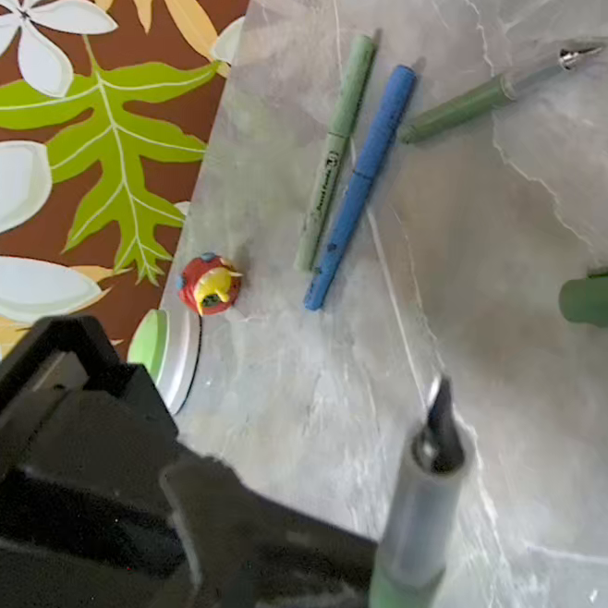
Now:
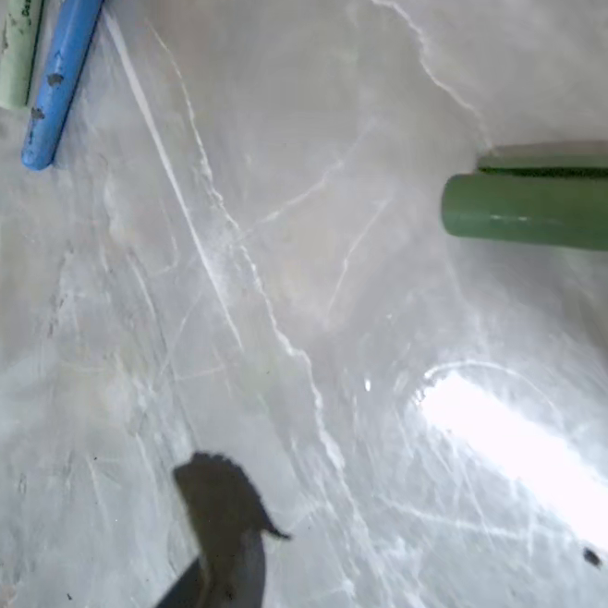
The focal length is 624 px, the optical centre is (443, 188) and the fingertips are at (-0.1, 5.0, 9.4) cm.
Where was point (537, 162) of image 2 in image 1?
out of view
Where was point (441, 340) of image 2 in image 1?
[565, 405]
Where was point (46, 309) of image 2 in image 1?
[303, 414]
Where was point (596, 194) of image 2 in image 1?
out of view
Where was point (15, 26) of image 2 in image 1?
[311, 217]
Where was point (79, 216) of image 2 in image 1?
[334, 343]
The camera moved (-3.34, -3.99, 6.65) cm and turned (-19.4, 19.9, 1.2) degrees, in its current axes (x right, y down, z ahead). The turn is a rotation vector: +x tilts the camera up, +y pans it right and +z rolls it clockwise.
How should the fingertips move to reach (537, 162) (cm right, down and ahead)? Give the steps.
Same point in image 1: out of view, so can't triangulate
Estimated depth ≈ 13.3 cm
Right of the camera = (x − centre x) × depth / focal length = (537 − 443) × 13.3 / 624 = 2.0 cm
Down from the camera = (y − centre y) × depth / focal length = (162 − 188) × 13.3 / 624 = -0.6 cm
From the fingertips = (right, down, depth) − fingertips = (2.0, -0.6, 13.3) − (-0.1, 5.0, 9.4) = (2.1, -5.6, 3.9) cm
Would closing now pinch that exact spot? no
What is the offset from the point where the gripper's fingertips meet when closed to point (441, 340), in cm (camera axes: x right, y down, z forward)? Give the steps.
Same point in image 1: (565, 405)
Lens distortion: small
Corrected for the turn = (565, 405) rotated by (19.4, -19.9, -1.2) degrees = (345, 183)
Disparity in y = 183 − 340 = -157 px
Pixels from centre = 183 − 188 = -5 px
Depth = (focal length × move down − pixels from centre × move ahead) / disparity = (624 × (-3.99) − (-5) × 6.65) / (-157) = (-2489.76 − (-33.25)) / (-157) = -2456.51 / (-157) = 15.6 cm
Right of the camera ≈ -0.1 cm
Down from the camera ≈ 3.6 cm
From the fingertips = (right, down, depth) − fingertips = (-0.1, 3.6, 15.6) − (-0.1, 5.0, 9.4) = (0.0, -1.4, 6.2) cm
Would closing now pinch that exact spot? no
